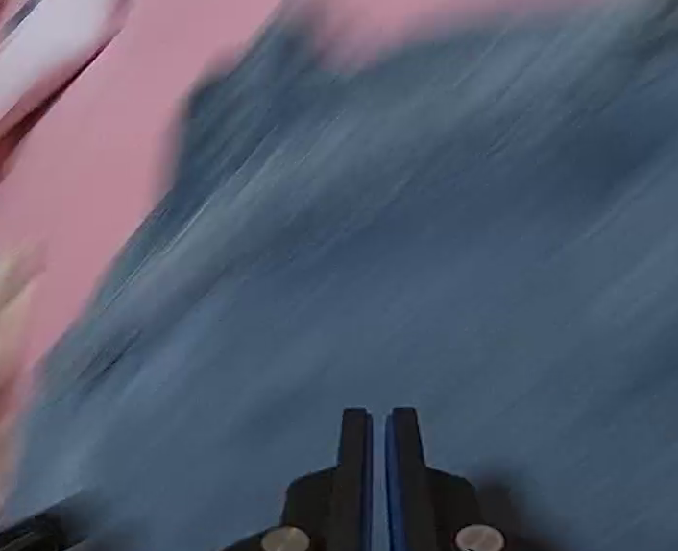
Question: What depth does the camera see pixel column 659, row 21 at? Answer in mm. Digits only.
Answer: 133

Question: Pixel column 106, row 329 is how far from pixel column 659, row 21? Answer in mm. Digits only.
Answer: 296

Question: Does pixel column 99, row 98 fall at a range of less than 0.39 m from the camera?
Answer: No

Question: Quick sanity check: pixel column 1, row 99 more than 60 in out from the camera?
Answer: No

